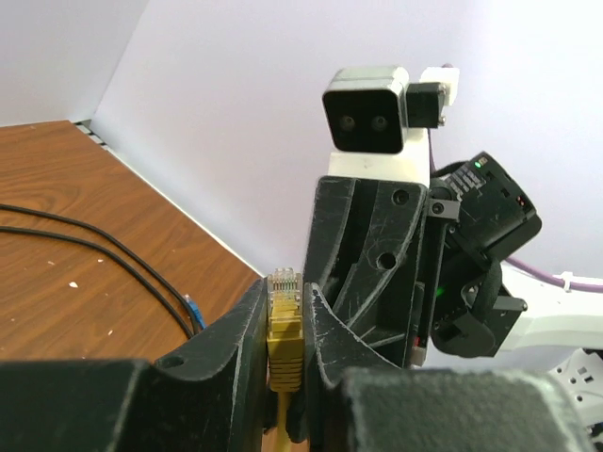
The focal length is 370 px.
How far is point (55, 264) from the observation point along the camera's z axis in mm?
450

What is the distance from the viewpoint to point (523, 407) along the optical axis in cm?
3.1

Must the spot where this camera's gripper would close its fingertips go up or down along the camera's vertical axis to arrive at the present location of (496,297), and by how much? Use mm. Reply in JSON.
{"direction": "down", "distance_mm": 28}

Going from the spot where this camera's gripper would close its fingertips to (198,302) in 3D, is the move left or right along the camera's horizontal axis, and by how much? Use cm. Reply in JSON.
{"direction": "left", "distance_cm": 15.8}

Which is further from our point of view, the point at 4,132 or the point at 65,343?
the point at 4,132

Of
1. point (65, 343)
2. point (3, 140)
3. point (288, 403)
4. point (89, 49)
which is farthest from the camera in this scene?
point (89, 49)

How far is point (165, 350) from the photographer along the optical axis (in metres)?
0.464

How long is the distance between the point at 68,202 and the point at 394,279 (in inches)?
20.86

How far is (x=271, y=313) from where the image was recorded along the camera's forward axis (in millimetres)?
121

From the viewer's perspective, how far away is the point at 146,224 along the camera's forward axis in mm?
607

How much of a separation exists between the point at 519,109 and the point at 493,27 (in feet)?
0.430

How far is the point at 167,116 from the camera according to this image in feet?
2.322

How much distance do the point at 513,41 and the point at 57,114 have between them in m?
0.763

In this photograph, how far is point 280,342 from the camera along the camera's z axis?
116mm

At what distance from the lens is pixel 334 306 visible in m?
0.159

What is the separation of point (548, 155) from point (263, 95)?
493mm

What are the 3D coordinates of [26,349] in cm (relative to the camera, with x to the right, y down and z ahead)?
(-28.2, 12.2, 36.5)

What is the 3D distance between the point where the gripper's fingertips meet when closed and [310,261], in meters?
0.032

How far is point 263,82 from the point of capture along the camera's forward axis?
650mm

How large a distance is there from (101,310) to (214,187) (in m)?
0.352

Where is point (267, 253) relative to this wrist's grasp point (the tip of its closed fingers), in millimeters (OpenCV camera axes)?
(-76, 27, 619)

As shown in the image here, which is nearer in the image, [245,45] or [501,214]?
[501,214]

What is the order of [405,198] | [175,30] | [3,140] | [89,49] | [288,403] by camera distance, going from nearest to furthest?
[288,403]
[405,198]
[3,140]
[89,49]
[175,30]

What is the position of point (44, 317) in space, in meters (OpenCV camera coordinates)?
(-0.287, 0.097, 0.397)

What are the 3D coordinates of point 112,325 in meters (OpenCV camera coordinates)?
(-0.237, 0.117, 0.442)

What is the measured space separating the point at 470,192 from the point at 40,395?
25.3cm

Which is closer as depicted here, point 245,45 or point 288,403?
point 288,403
